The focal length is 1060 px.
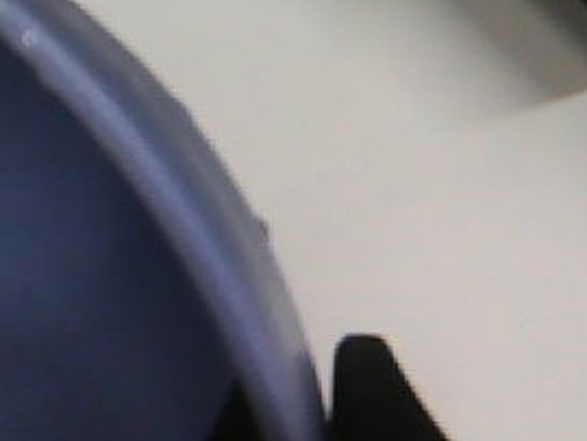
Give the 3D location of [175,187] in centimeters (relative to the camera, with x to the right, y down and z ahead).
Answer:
(-1.2, -0.3, 11.2)

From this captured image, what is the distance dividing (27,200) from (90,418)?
0.03 meters

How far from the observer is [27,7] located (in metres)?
0.11

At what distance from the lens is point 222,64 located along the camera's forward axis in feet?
1.23

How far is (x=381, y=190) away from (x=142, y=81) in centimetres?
30.7

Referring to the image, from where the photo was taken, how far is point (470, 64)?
0.38 m

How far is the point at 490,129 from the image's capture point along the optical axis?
399mm

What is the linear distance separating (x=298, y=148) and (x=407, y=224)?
0.06m

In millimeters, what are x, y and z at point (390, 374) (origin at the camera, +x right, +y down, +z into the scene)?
(9, 15, 105)

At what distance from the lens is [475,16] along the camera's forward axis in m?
0.36

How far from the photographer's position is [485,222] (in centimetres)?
43.2

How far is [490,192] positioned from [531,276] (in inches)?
2.13

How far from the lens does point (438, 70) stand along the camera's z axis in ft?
1.24

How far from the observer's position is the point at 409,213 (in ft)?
1.41

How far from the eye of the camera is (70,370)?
0.16m

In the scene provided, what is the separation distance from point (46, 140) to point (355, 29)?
23.3 cm

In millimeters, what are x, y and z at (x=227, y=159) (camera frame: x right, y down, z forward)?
(-25, -23, 407)

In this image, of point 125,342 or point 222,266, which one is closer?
point 222,266
